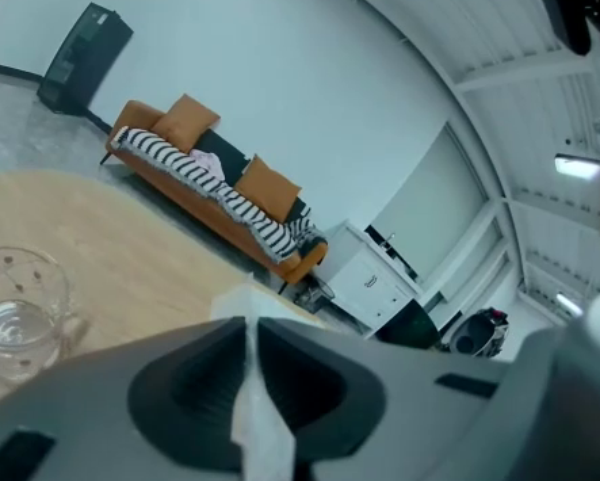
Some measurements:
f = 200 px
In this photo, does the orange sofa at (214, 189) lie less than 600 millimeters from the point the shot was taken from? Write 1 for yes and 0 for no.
0
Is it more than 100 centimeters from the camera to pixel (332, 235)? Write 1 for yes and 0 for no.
1
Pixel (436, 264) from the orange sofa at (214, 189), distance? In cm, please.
Close to 323.3 centimeters.
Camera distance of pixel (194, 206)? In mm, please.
1120 millimeters or so.
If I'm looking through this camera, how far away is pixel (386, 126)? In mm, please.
Close to 1839 millimeters.
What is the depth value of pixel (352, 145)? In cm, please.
Approximately 184.1 centimeters.
